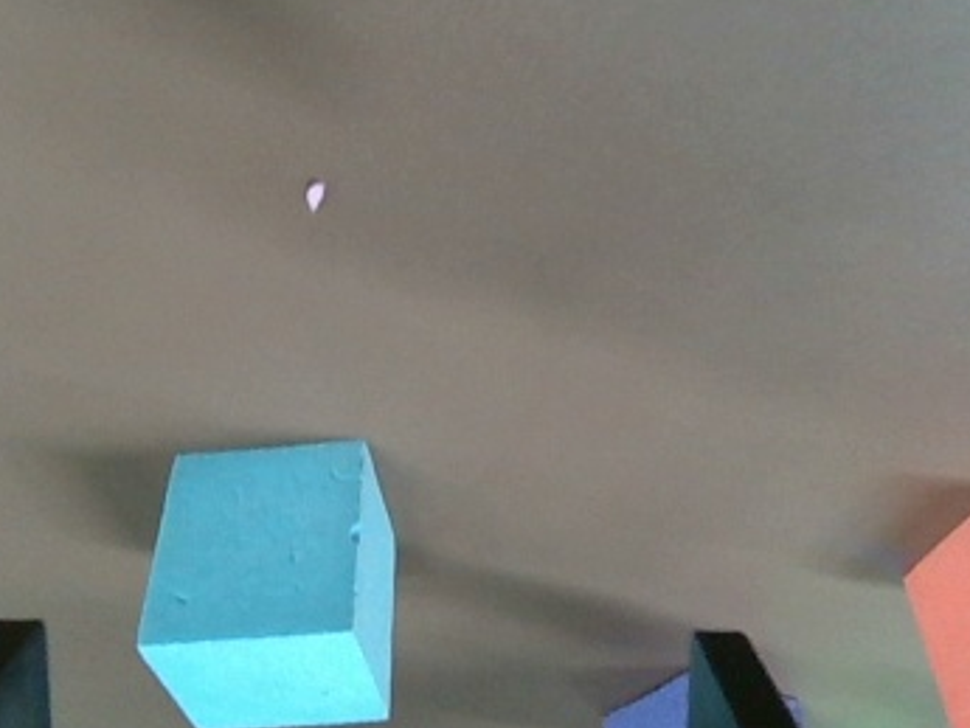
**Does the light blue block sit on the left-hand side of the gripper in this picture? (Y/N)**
Y

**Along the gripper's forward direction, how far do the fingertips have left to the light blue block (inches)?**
Along where the gripper points, the separation between its tips and the light blue block is 5.0 in.

